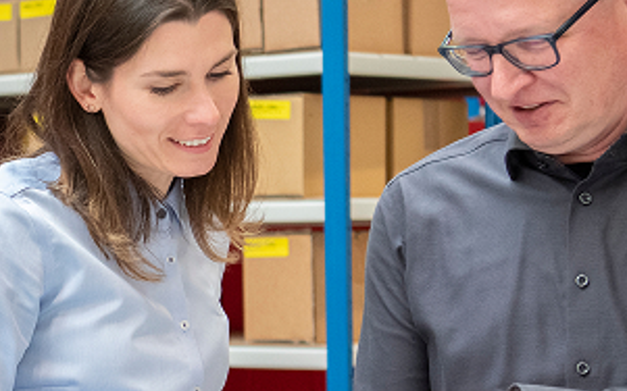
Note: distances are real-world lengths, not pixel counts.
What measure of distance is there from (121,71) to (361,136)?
1.94 metres

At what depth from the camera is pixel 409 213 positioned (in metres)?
1.58

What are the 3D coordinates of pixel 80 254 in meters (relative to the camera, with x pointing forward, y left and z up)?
(1.70, 0.27, -0.07)

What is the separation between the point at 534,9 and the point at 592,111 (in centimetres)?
12

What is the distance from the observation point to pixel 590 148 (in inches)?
59.7

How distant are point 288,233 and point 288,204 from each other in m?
0.10

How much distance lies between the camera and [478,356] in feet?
4.81

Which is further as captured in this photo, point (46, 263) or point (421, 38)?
point (421, 38)

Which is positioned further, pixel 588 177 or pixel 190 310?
pixel 190 310

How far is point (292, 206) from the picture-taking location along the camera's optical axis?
11.8 ft

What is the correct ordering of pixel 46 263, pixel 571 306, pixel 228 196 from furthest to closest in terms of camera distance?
pixel 228 196 → pixel 46 263 → pixel 571 306

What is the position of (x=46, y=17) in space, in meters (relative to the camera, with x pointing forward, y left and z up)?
(4.15, 0.76, 0.50)

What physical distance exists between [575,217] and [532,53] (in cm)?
17

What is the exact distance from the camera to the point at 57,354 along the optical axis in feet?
5.53

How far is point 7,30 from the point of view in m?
4.25

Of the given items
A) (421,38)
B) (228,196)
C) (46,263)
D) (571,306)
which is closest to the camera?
(571,306)

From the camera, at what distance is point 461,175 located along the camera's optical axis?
1.56m

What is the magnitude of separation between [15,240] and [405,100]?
2.25 m

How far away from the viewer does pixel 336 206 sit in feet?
11.6

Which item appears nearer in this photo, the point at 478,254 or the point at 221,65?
the point at 478,254

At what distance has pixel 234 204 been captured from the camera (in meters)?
2.00

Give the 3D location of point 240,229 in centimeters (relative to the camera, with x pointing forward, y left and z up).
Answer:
(202, 10, -5)
